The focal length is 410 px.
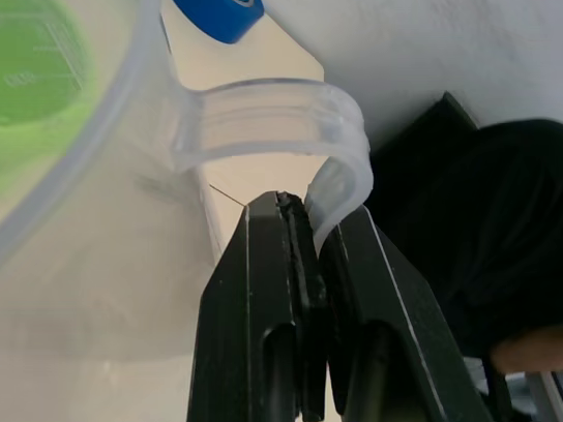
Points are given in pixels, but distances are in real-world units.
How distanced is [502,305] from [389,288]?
2.992 ft

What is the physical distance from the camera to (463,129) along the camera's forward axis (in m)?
0.778

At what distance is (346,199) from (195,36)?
1.247 feet

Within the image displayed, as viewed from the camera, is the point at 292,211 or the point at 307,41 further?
the point at 307,41

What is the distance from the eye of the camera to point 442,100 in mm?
773

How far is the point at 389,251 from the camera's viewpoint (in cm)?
6.7

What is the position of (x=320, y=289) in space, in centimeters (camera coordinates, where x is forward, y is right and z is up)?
(6.4, 0.6, -1.2)

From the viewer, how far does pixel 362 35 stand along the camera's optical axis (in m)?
0.653

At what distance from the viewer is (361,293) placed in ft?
0.200

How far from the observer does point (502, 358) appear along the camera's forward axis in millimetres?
840

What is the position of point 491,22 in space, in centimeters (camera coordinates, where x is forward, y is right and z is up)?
(64.5, 33.1, 29.9)

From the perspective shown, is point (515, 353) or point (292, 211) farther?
point (515, 353)

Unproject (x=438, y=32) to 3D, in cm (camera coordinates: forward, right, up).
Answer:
(65.8, 25.3, 28.9)

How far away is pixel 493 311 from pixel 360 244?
0.908m

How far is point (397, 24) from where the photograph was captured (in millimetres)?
640

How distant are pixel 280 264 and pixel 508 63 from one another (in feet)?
2.636

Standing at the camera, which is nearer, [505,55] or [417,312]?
[417,312]

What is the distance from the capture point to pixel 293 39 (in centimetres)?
61.6

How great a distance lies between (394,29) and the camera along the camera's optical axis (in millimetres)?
649
